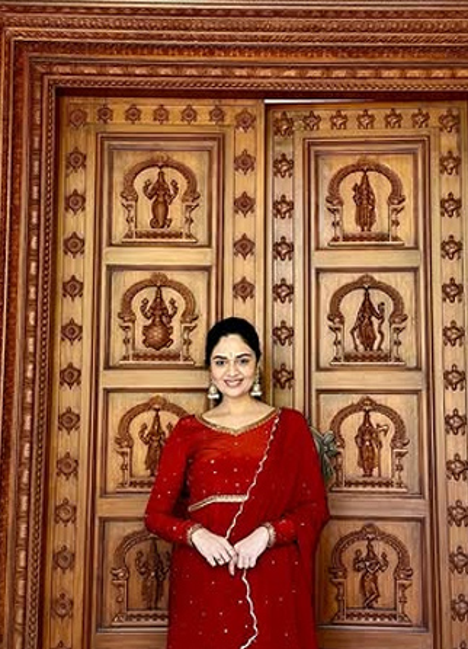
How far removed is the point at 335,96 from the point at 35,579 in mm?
2175

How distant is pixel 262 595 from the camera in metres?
3.10

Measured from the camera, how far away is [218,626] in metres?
3.09

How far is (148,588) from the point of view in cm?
365

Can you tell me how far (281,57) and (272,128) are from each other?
31cm

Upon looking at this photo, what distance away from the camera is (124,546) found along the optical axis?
3678 mm

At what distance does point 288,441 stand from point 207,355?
17.5 inches

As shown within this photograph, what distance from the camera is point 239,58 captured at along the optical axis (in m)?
3.72

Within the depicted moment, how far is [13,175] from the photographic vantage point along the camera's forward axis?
11.8 feet

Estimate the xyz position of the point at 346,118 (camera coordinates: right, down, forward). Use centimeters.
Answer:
(46, -83, 392)

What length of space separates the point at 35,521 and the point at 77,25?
184cm

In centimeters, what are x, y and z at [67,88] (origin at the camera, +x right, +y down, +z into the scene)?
(-66, -93, 384)

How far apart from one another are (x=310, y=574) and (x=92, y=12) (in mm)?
2165

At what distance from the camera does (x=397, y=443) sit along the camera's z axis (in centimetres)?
371

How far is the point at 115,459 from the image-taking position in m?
3.73

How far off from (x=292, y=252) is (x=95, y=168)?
33.7 inches

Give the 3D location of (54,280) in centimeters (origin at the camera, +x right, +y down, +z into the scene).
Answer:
(-70, -17, 379)

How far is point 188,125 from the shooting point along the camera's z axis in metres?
3.90
